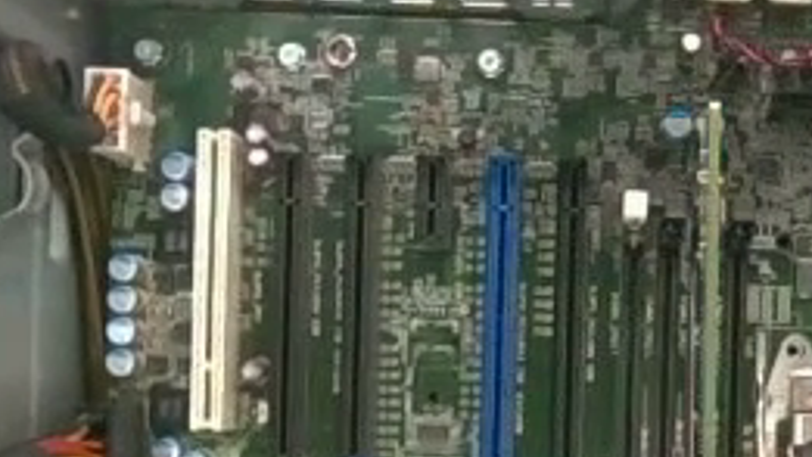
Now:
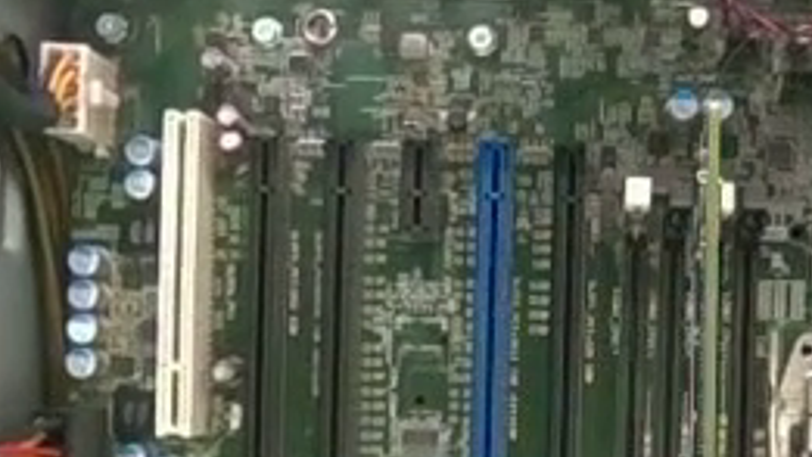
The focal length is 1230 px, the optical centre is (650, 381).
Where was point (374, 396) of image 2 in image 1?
[391, 393]
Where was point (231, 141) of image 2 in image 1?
[259, 157]
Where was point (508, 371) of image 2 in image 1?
[515, 370]
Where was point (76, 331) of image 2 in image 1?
[115, 333]
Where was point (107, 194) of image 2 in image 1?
[144, 206]
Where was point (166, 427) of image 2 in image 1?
[199, 422]
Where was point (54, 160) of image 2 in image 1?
[95, 174]
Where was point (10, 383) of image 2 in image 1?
[57, 381]
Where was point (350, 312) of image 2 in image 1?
[368, 315]
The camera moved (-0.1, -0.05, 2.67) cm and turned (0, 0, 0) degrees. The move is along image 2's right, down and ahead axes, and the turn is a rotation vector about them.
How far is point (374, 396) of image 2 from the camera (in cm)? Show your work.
In image 1: (391, 393)
Lens distortion: small
Without the rotation = (391, 393) rotated by (0, 0, 0) degrees = (391, 393)
Parallax in x = 391 − 374 = 17 px
Pixels from centre = 391 − 650 = -259 px
Depth = (focal length × move right − pixels from centre × move ahead) / parallax = (1230 × (-0.1) − (-259) × 2.67) / 17 = (-123 − (-691.53)) / 17 = 568.53 / 17 = 33.4 cm
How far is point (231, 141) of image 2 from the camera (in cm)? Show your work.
In image 1: (259, 157)
Lens distortion: small
Without the rotation = (259, 157) rotated by (0, 0, 0) degrees = (259, 157)
Parallax in x = 259 − 231 = 28 px
Pixels from centre = 259 − 650 = -391 px
Depth = (focal length × move right − pixels from centre × move ahead) / parallax = (1230 × (-0.1) − (-391) × 2.67) / 28 = (-123 − (-1043.97)) / 28 = 920.97 / 28 = 32.9 cm
